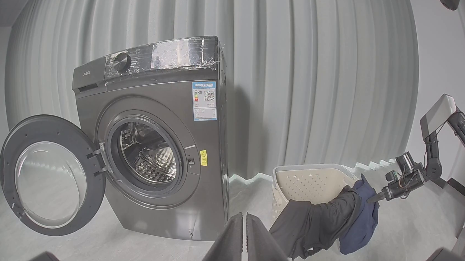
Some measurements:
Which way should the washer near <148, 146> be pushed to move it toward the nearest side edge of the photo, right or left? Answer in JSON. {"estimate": "left"}
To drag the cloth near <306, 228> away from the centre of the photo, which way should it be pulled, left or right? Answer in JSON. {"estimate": "right"}
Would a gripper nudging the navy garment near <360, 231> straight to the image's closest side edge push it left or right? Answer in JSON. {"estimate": "right"}
